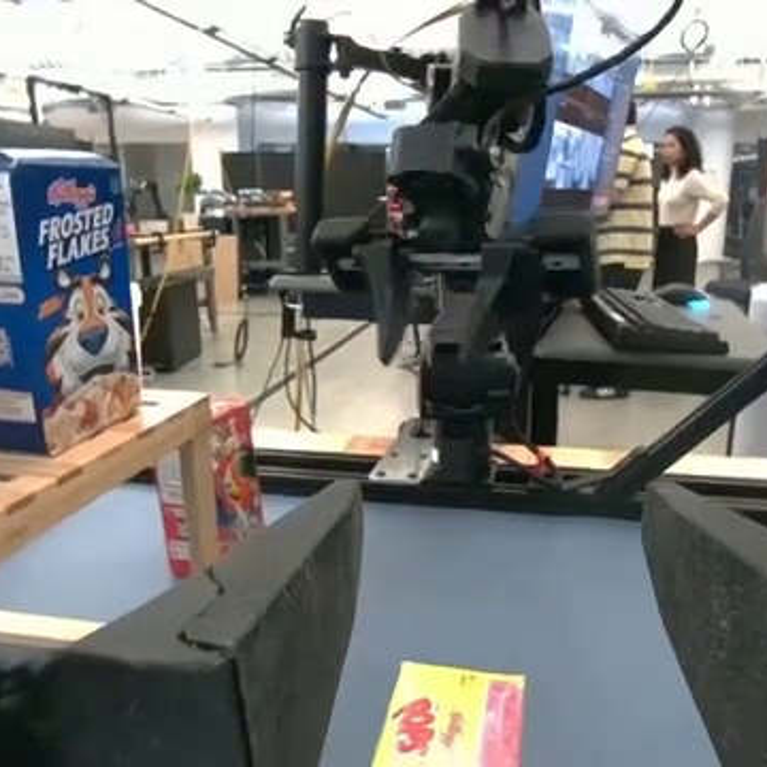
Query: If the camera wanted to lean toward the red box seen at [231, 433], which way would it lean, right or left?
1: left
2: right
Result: 1
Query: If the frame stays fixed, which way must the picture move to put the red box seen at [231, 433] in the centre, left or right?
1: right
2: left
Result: 1
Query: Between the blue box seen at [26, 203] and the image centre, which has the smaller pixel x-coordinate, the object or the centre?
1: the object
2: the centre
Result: 1
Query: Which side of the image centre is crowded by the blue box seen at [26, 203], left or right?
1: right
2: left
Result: 2
